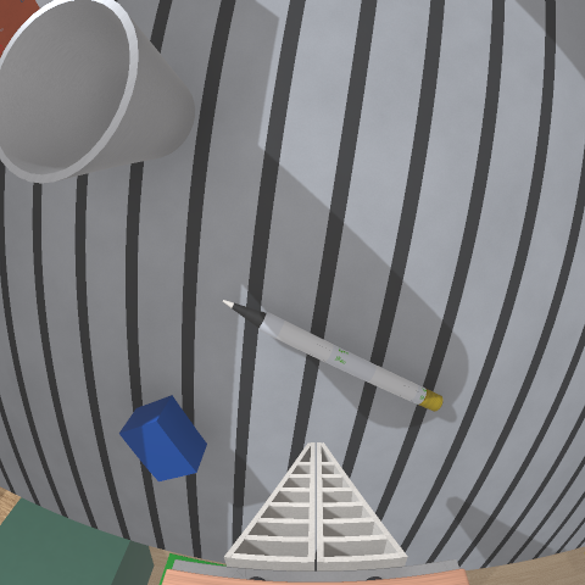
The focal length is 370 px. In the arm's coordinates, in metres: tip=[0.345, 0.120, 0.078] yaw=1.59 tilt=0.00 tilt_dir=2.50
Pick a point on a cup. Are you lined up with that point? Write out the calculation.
Cup: at (82, 94)
Where the gripper would land: (315, 377)
Error right in the image ≈ -0.111 m
Error up in the image ≈ 0.167 m
Image right, in the arm's axes = (cos(yaw), sin(yaw)) = (cos(1.59), sin(1.59)) = (-0.019, 1.000)
Image up, in the arm's axes = (-sin(yaw), cos(yaw)) = (-1.000, -0.019)
Move = error right × image right + error up × image up = -0.111 × (-0.019, 1.000) + 0.167 × (-1.000, -0.019) = (-0.165, -0.114) m
Target = tip + move = (0.345, 0.120) + (-0.165, -0.114) = (0.180, 0.006) m
Distance to move = √((-0.165)² + (-0.114)²) = 0.201 m
Lined up (within 0.02 m)? 0.201 ≥ 0.02, so no
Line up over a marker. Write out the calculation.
Marker: at (339, 357)
Where the gripper would land: (315, 377)
Error right in the image ≈ 0.013 m
Error up in the image ≈ 0.020 m
Image right, in the arm's axes = (cos(yaw), sin(yaw)) = (cos(1.59), sin(1.59)) = (-0.019, 1.000)
Image up, in the arm's axes = (-sin(yaw), cos(yaw)) = (-1.000, -0.019)
Move = error right × image right + error up × image up = 0.013 × (-0.019, 1.000) + 0.020 × (-1.000, -0.019) = (-0.020, 0.013) m
Target = tip + move = (0.345, 0.120) + (-0.020, 0.013) = (0.325, 0.133) m
Distance to move = √((-0.020)² + 0.013²) = 0.024 m
Lined up already (within 0.02 m)? 0.024 ≥ 0.02, so no
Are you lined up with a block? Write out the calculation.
Block: at (165, 439)
Where the gripper would land: (315, 377)
Error right in the image ≈ -0.093 m
Error up in the image ≈ -0.030 m
Image right, in the arm's axes = (cos(yaw), sin(yaw)) = (cos(1.59), sin(1.59)) = (-0.019, 1.000)
Image up, in the arm's axes = (-sin(yaw), cos(yaw)) = (-1.000, -0.019)
Move = error right × image right + error up × image up = -0.093 × (-0.019, 1.000) + (-0.030) × (-1.000, -0.019) = (0.032, -0.092) m
Target = tip + move = (0.345, 0.120) + (0.032, -0.092) = (0.377, 0.028) m
Distance to move = √(0.032² + (-0.092)²) = 0.097 m
Lined up (within 0.02 m)? 0.097 ≥ 0.02, so no
